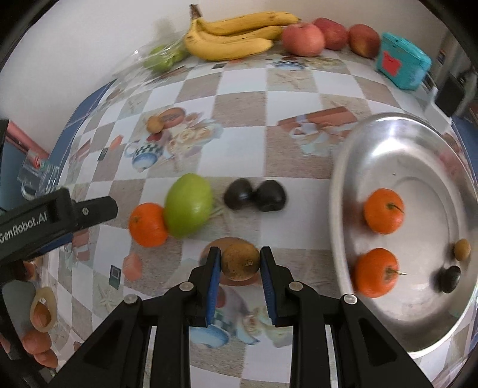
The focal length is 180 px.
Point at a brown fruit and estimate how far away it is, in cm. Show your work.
Position in the image: (239, 260)
Edges: (240, 242), (240, 281)
Span in pixels = 281 - 242 = 39 px
Actual span ≈ 2.5 cm
Depth = focal length · actual span / span in pixels = 180 · 2.5 / 39 = 11.5 cm
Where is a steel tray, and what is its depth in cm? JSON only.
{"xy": [387, 140], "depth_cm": 13.3}
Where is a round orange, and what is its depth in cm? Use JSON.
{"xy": [146, 226], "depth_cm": 13.5}
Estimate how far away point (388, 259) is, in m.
0.09
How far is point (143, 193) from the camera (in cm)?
18.6
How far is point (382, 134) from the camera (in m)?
0.13
